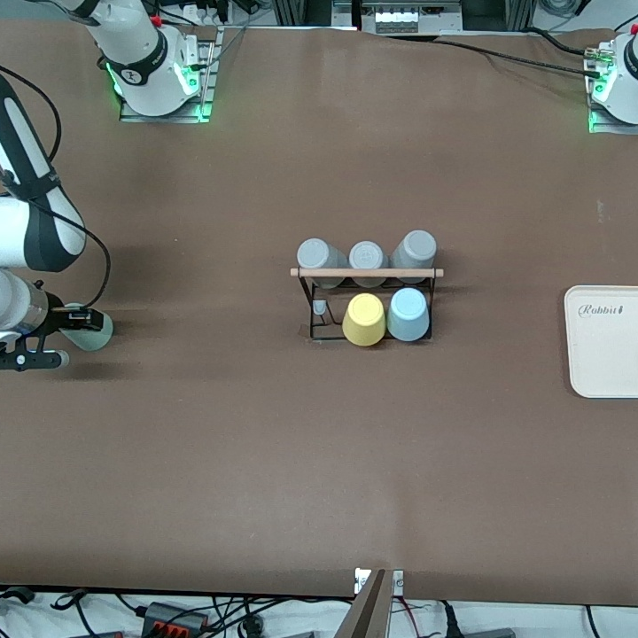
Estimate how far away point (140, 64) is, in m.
1.15
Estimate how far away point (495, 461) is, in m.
1.03
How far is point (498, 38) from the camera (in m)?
1.34
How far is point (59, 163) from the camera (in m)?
1.24
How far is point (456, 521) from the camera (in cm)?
99.9
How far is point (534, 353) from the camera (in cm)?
109.7
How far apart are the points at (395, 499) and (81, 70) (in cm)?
116.8
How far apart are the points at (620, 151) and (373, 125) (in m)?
0.53
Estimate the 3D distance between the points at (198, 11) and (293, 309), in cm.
169.3
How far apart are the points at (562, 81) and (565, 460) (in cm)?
83.3
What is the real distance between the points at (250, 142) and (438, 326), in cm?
58.0
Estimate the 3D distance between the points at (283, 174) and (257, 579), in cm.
78.6
